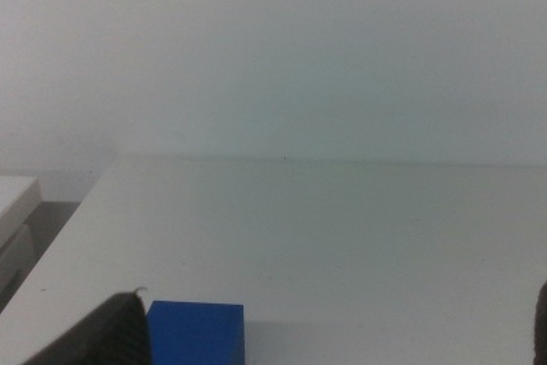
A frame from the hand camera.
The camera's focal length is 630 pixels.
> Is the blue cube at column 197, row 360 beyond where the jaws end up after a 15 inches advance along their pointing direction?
Nope
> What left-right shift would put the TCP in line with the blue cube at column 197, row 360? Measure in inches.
2.5 inches to the left
